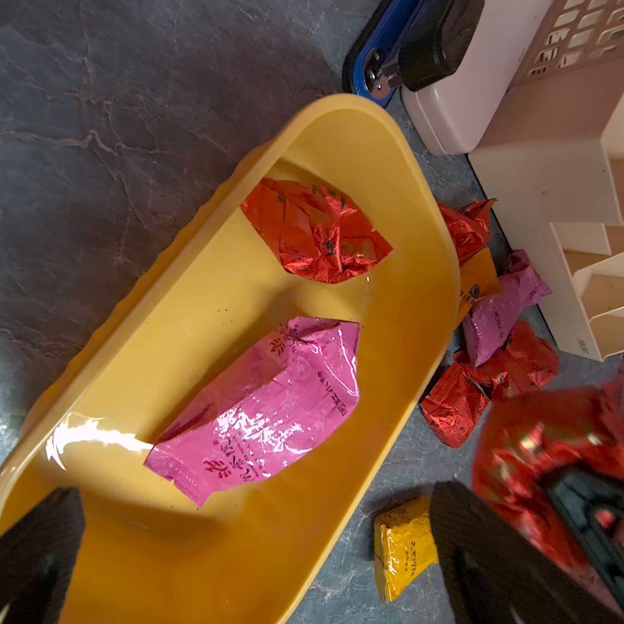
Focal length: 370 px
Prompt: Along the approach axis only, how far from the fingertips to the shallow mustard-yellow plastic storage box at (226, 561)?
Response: Around 0.062 metres to go.

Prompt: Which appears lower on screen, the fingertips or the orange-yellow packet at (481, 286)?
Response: The fingertips are lower in the image.

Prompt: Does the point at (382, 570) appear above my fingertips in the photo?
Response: No.

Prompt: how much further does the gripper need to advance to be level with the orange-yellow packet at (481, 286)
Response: Around 0.196 metres forward.

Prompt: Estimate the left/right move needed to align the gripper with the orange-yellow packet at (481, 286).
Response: Probably 0.175 metres to the right.

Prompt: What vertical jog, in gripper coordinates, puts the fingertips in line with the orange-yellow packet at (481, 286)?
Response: It's 0.037 metres down in the gripper's frame.

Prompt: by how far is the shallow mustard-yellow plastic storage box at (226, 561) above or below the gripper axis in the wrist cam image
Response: You need 0.137 metres down.

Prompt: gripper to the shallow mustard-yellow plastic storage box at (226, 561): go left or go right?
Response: Easy: left.

